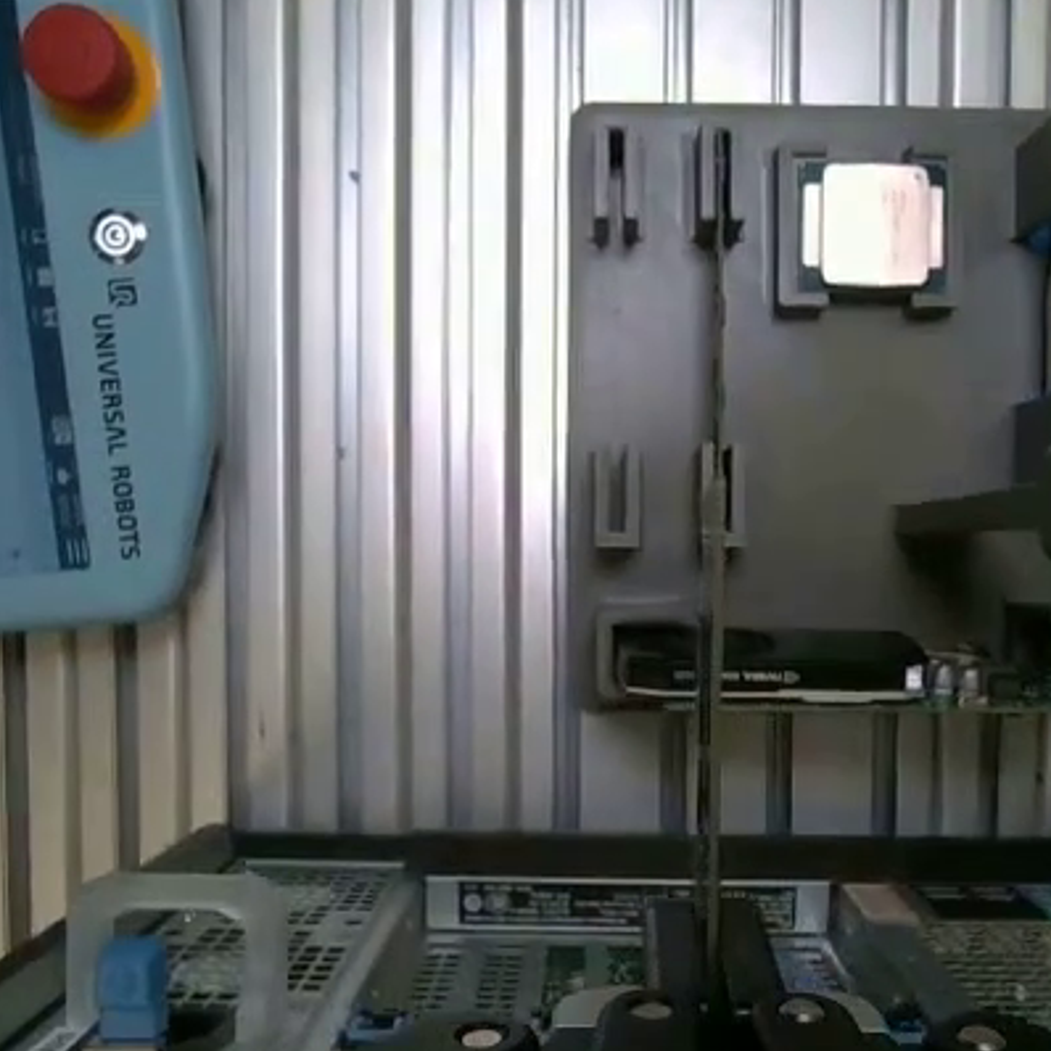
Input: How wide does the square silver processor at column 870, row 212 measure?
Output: ~5.0 cm
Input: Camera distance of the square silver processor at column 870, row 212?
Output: ~35.9 cm
